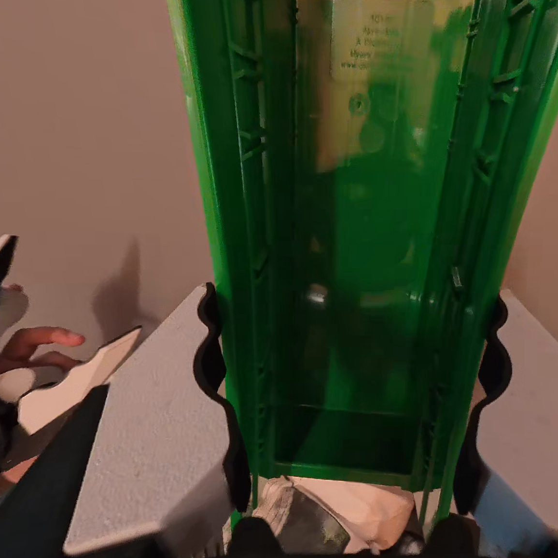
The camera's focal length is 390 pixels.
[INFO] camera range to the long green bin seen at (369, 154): 17.7 centimetres
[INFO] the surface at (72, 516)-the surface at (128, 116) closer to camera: the surface at (72, 516)
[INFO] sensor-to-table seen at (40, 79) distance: 40.4 centimetres
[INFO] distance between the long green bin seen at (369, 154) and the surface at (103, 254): 35.1 centimetres
